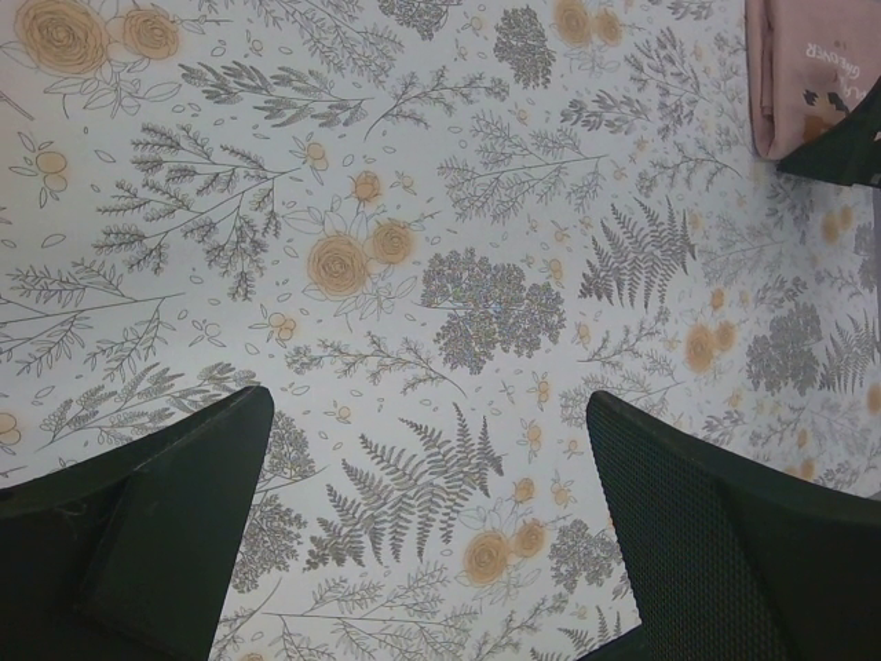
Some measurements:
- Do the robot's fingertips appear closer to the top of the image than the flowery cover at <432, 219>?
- no
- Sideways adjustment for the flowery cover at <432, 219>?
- right by 2 mm
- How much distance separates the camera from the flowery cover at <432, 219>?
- 373 mm
